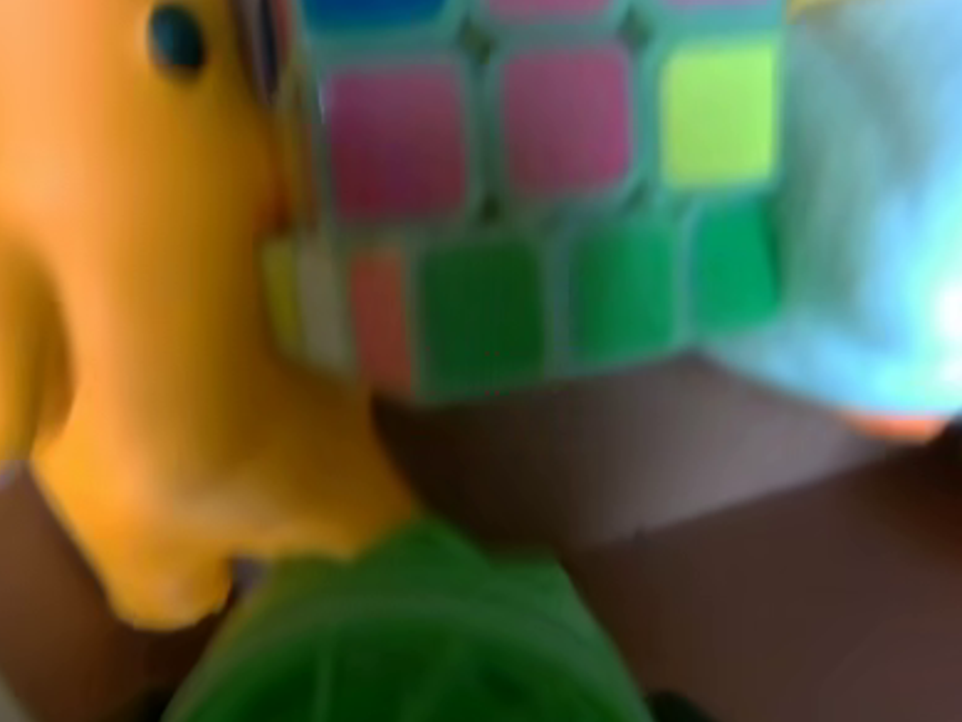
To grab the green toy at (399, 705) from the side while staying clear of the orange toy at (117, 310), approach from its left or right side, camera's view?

right

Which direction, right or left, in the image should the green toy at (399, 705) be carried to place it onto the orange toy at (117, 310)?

left

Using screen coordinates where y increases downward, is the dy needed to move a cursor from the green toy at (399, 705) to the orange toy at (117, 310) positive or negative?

negative

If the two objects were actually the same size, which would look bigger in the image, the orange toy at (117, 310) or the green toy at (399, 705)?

the green toy

